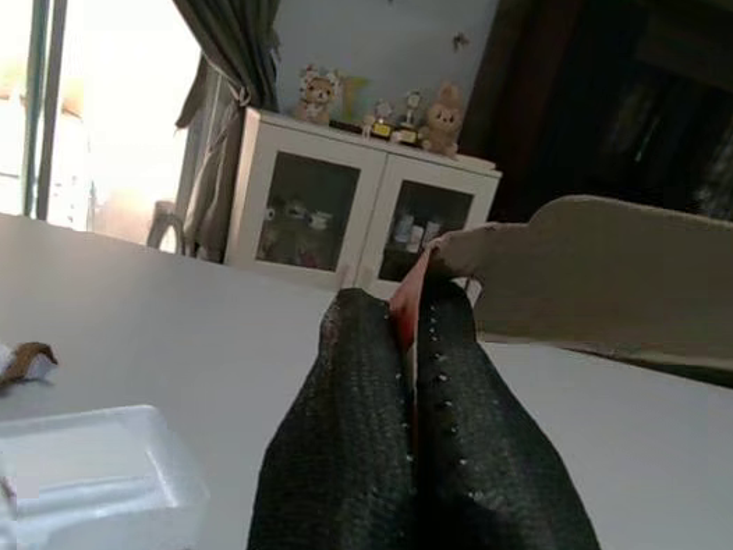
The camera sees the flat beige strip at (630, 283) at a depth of 10.6 centimeters.
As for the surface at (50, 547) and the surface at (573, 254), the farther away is the surface at (50, 547).
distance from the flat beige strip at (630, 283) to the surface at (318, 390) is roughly 6.7 centimeters
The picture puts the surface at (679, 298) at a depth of 10.9 centimeters.
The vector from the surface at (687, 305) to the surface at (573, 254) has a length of 3.1 centimeters.
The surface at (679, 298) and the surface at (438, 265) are 4.9 centimeters apart.
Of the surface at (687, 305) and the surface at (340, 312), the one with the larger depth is the surface at (687, 305).
